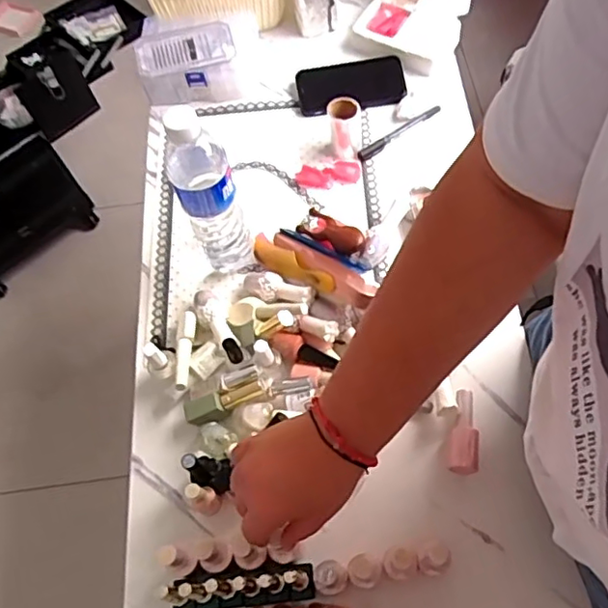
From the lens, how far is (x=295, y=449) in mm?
453

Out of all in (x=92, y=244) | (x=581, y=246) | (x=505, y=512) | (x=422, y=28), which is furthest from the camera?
(x=92, y=244)

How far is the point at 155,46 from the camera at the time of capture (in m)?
0.837

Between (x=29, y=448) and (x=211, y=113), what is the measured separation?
983mm

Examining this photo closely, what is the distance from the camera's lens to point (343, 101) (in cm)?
76.6

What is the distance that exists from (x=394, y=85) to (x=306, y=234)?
28.3 cm

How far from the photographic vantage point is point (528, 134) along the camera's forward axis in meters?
0.346

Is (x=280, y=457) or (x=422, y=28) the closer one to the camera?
(x=280, y=457)

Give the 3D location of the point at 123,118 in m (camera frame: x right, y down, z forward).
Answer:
(-0.449, -0.463, 1.580)

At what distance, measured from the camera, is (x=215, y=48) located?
0.848 metres

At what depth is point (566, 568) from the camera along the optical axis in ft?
1.800

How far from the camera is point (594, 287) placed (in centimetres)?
35.5

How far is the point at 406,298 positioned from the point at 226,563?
0.304 m

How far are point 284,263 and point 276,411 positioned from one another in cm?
17.5

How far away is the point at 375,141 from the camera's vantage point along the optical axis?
81.3 cm

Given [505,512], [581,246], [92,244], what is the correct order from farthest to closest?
1. [92,244]
2. [505,512]
3. [581,246]

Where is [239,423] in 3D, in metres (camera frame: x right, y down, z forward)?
(-0.067, 0.128, 0.639)

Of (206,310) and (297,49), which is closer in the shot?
(206,310)

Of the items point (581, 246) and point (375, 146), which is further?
point (375, 146)

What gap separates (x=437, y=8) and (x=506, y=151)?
0.605 m

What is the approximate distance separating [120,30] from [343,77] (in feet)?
2.840

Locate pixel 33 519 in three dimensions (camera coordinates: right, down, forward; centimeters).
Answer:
(-61.1, 49.2, 138.7)

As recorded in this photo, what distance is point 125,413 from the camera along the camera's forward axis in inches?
57.18
